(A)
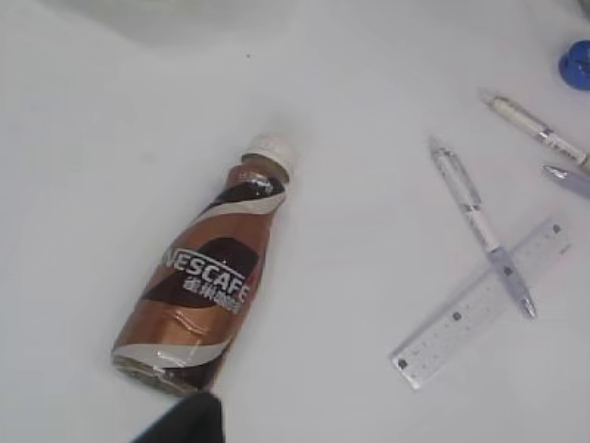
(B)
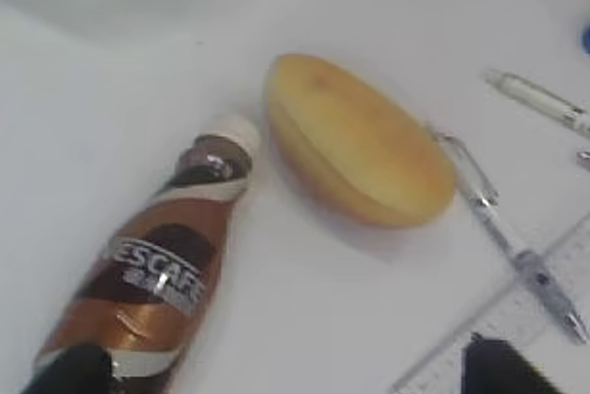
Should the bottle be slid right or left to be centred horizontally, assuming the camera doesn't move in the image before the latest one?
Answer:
right
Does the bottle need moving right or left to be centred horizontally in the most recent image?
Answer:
right
